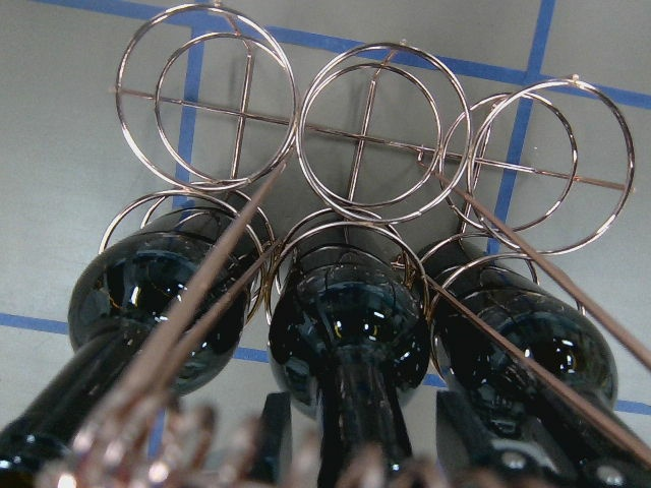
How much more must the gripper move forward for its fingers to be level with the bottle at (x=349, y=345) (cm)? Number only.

1.7

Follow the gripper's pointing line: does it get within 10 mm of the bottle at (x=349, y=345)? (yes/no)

no

